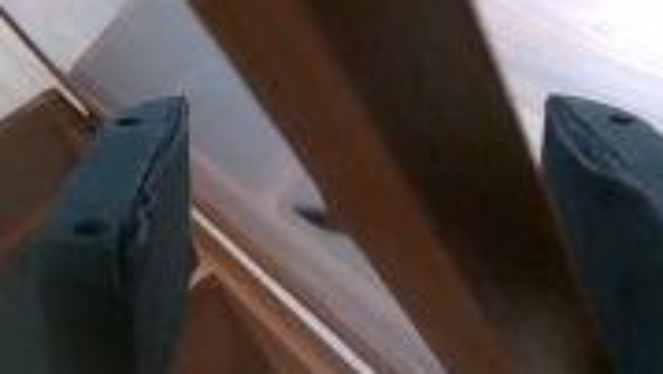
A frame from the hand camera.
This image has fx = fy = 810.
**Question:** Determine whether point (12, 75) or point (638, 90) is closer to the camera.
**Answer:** Point (638, 90).

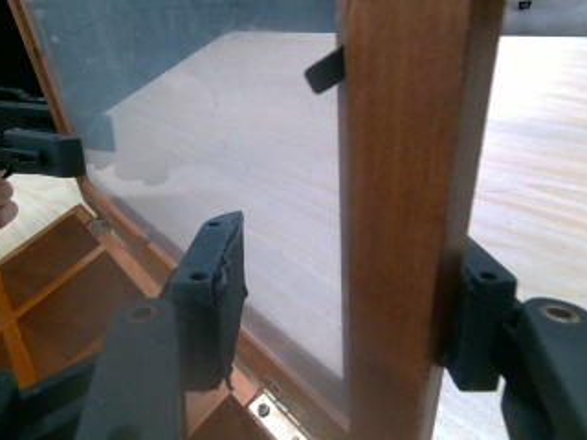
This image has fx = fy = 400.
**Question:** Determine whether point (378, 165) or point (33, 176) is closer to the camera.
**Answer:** Point (378, 165).

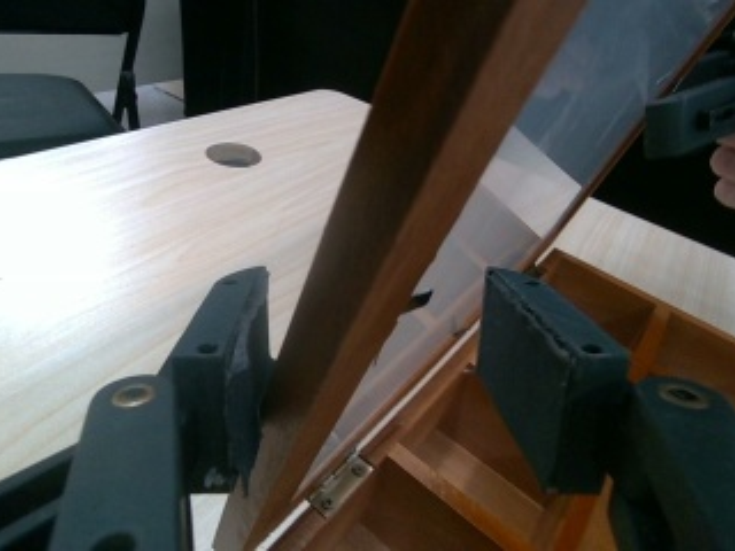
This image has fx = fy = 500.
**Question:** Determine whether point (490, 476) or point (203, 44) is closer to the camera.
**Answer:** Point (490, 476).

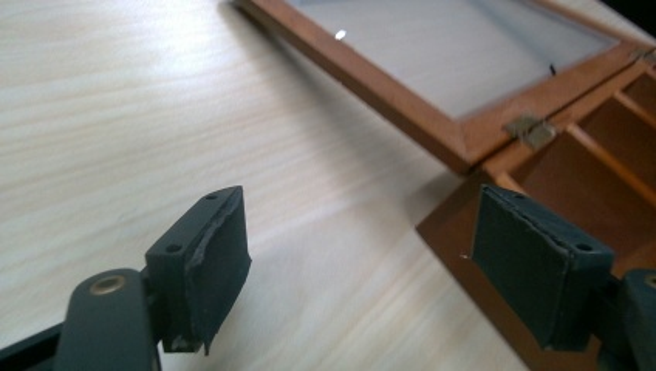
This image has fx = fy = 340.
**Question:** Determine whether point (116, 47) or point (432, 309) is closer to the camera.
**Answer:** Point (432, 309).

